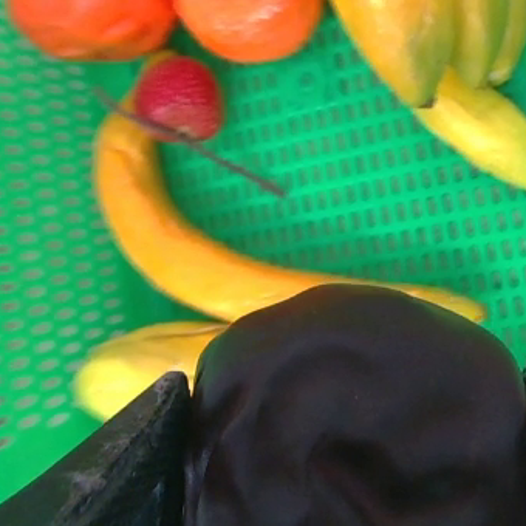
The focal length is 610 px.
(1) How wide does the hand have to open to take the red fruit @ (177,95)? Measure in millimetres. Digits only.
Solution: 35
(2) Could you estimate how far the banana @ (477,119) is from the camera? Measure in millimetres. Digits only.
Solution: 225
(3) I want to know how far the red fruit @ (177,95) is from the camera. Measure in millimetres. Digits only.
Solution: 249
